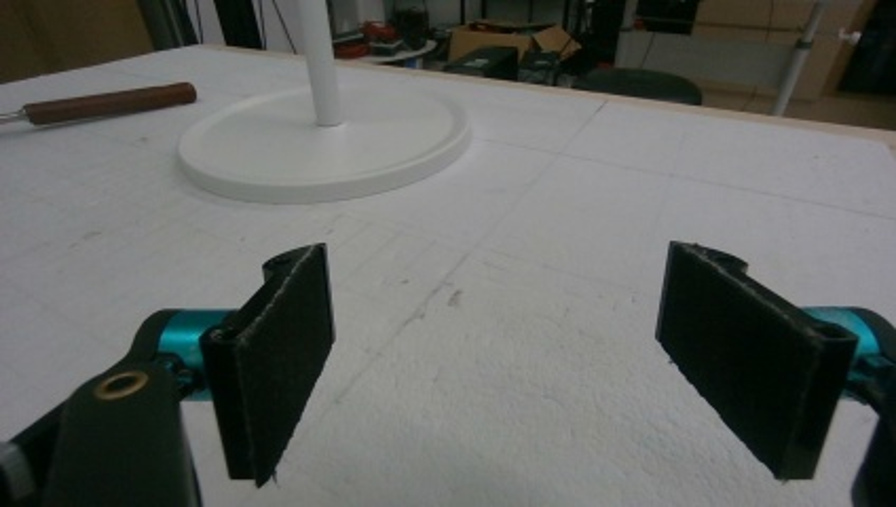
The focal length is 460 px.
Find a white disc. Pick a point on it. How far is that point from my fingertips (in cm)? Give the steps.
Where the fingertips would meet: at (483, 279), depth ≈ 11.2 cm
White disc: at (258, 155), depth ≈ 29.5 cm
Forward = object depth - fingertip depth = 29.5 - 11.2 = 18.3 cm
Right of the fingertips ≈ -13.0 cm
Down from the fingertips ≈ -6.9 cm
Total distance = √(forward² + right² + down²) = √(18.3² + (-13.0)² + (-6.9)²) = 23.5 cm
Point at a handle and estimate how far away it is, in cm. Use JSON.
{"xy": [132, 100], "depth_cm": 40.0}
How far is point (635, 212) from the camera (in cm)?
25.1
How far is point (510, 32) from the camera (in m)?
2.703
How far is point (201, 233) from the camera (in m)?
0.242
